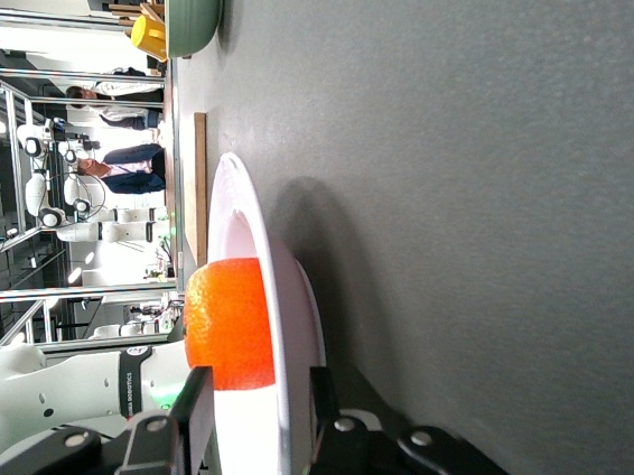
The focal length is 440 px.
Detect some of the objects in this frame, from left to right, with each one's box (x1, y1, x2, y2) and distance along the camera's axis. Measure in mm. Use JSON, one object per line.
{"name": "yellow mug", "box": [130, 16, 167, 62], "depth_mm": 865}
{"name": "orange fruit", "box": [184, 258, 274, 390], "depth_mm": 187}

